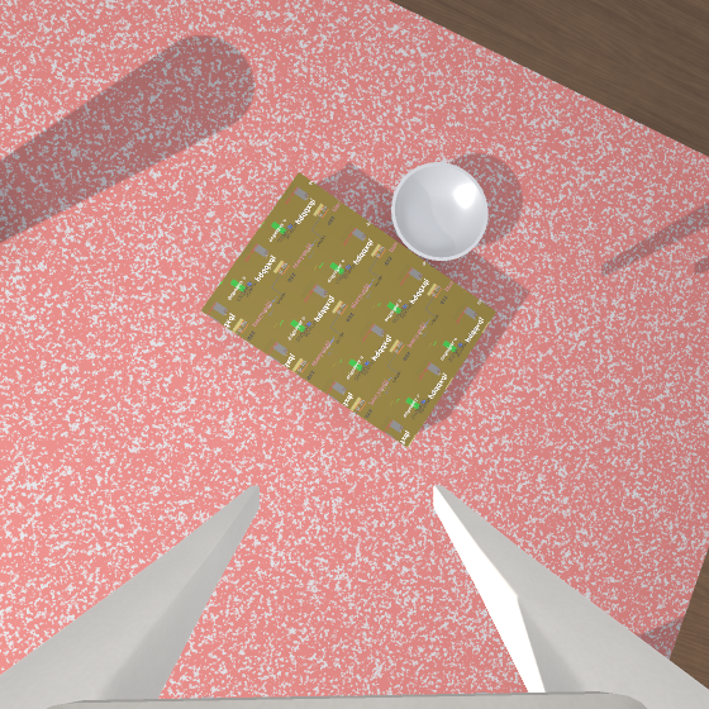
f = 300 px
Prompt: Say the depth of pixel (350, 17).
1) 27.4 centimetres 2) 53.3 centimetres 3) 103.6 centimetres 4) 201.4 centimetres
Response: 1)

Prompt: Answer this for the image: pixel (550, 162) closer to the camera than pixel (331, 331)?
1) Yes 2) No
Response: 2)

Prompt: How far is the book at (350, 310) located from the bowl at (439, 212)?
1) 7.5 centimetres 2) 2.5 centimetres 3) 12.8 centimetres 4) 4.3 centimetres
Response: 3)

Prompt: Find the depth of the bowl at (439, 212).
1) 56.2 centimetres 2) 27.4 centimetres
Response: 2)

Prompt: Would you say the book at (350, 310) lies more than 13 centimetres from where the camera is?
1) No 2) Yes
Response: 2)

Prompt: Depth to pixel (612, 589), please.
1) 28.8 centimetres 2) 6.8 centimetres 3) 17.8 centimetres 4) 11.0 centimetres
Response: 1)

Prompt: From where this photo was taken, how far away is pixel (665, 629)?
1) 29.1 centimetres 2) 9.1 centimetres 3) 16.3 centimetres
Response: 1)

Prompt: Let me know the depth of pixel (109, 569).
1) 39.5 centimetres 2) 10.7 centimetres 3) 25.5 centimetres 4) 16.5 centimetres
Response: 3)

